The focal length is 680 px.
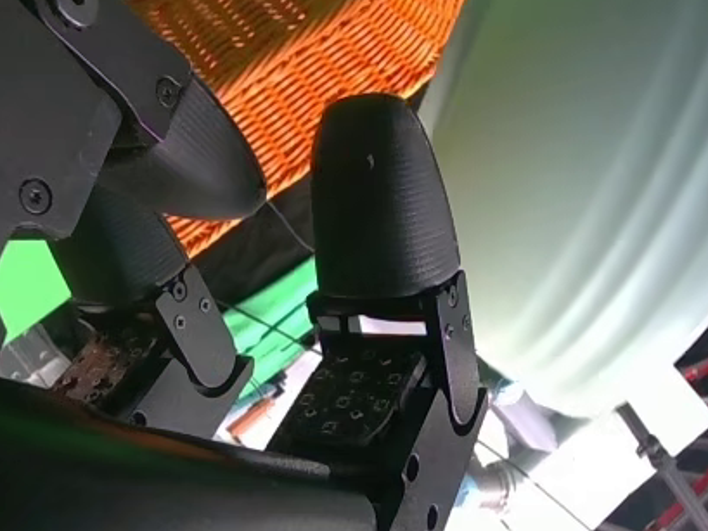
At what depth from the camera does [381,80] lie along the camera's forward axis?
510 mm

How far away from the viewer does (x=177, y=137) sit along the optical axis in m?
0.082

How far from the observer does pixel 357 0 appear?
0.322 m

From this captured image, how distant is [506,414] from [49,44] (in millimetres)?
1940

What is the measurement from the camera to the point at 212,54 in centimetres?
31.3

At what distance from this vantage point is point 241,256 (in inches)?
39.07

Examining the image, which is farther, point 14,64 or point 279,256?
point 279,256

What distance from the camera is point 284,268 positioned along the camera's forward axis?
3.369ft

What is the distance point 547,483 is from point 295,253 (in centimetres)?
124.7

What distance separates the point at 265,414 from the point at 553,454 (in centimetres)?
100.1

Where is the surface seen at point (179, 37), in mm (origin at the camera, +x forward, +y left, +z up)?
(323, 80, 105)

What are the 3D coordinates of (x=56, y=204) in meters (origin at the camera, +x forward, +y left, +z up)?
(0.070, 0.030, 0.006)

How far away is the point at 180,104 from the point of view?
0.083 meters

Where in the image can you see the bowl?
[655, 151]

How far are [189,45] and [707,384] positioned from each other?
5069 mm

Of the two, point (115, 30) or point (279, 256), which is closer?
point (115, 30)

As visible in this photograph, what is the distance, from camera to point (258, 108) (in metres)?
0.475
